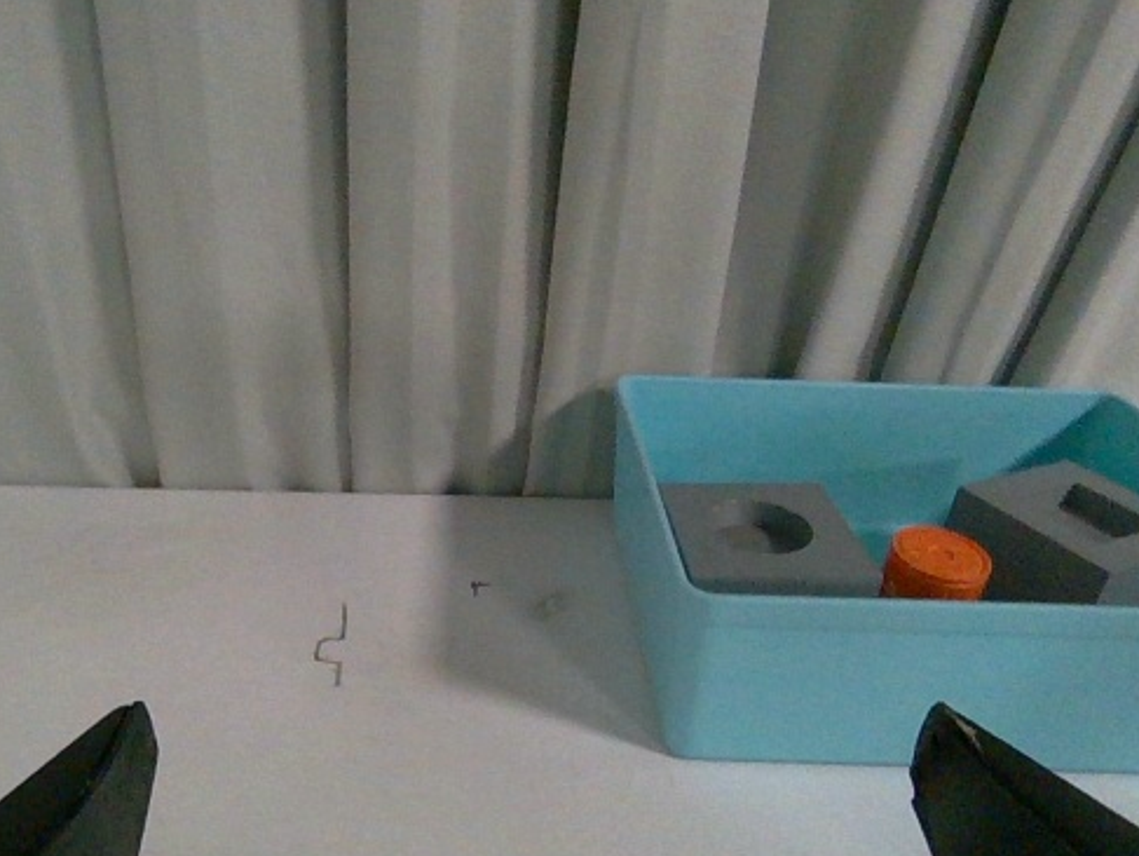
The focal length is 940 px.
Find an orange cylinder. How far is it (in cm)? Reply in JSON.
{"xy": [940, 561], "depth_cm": 45.0}
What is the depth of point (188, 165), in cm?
51.9
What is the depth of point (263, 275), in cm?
56.2
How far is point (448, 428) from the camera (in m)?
0.626
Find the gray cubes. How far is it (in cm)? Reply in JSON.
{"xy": [762, 538], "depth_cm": 48.9}
